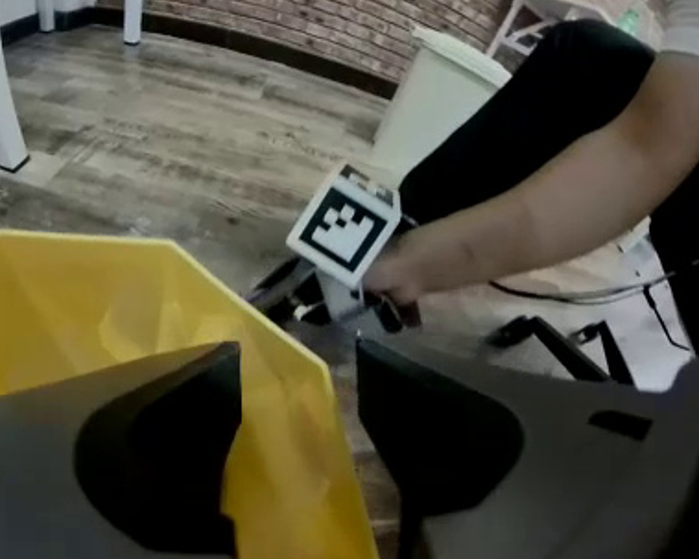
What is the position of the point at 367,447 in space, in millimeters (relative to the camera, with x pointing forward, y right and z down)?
(394, 32, 242)

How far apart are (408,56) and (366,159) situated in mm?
745

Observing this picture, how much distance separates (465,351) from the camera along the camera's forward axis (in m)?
0.56

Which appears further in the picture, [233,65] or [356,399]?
[233,65]

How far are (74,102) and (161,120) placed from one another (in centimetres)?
27.7

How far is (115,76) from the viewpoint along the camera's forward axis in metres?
0.52

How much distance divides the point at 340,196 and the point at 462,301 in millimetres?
515

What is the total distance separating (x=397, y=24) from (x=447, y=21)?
0.788 ft

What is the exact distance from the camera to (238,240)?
46.5cm

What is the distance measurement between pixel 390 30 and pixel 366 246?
1.30 meters

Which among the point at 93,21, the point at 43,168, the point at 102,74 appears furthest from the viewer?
the point at 93,21

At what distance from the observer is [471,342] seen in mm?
578

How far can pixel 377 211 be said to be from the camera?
202 mm

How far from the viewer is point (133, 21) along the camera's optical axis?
22.38 inches

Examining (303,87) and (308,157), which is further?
(303,87)

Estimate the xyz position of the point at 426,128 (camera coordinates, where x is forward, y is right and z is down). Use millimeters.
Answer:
(732, 241, -429)

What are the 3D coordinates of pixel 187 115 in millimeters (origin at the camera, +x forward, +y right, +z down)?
(574, -431, -428)

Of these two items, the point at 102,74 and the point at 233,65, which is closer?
the point at 102,74

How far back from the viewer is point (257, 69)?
0.89 meters

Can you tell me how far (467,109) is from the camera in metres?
0.66

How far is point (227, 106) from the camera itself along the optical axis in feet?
2.18

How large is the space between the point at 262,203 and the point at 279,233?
3.19 inches

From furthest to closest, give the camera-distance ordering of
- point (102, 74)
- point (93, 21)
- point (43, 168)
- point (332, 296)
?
point (93, 21) > point (102, 74) > point (43, 168) > point (332, 296)
